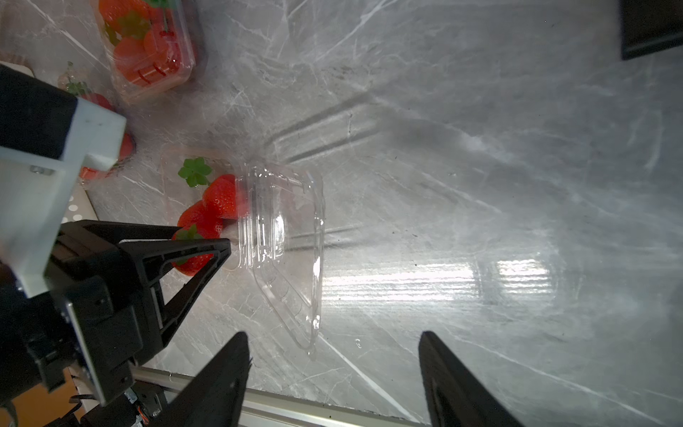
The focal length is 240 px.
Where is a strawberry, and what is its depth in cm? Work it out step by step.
Pixel: (219, 198)
Edges: (218, 177), (220, 217)
Size in the image = √((220 − 218)² + (217 − 177)²) = 40 px
Physical size ≈ 3.6 cm
Depth = focal length × physical size ÷ size in the image = 240 × 3.6 ÷ 40 = 21.6 cm
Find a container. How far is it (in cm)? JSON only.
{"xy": [276, 233], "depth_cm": 22.9}
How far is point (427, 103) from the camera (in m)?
0.156
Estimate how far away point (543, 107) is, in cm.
13.3
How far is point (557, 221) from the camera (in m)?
0.140
